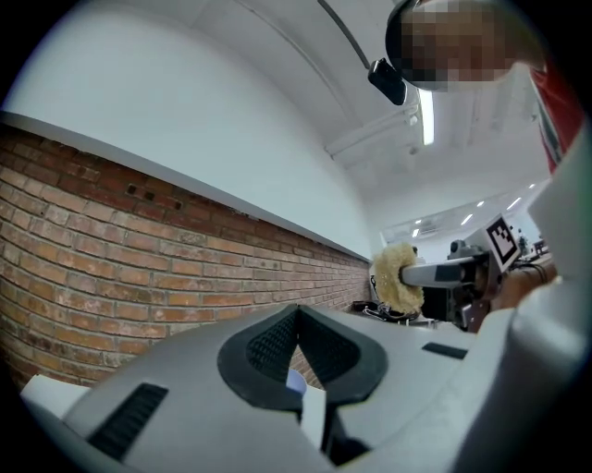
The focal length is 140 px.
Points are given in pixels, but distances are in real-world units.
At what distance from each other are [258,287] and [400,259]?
65.4cm

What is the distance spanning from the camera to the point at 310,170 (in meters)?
1.18

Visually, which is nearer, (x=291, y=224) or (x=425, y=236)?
(x=291, y=224)

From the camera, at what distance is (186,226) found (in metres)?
0.48

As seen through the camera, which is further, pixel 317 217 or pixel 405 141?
pixel 405 141

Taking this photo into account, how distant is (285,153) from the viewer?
925 millimetres

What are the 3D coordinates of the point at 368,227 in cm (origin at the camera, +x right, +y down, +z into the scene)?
(164.1, -20.7, 290.9)

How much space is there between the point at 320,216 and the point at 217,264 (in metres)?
0.81

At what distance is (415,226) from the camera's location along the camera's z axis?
375.6 cm

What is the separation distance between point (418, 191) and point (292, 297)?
330.1 cm

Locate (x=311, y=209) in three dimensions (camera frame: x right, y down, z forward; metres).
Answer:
(0.118, -0.203, 1.002)

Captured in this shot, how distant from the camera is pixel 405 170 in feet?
8.01

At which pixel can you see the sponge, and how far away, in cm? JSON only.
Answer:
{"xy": [394, 274], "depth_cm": 14.9}

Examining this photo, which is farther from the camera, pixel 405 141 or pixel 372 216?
pixel 372 216

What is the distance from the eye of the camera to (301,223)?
0.86 metres

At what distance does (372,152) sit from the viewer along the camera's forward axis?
6.999ft

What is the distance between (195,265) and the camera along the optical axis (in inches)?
18.71

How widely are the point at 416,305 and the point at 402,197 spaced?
3383mm
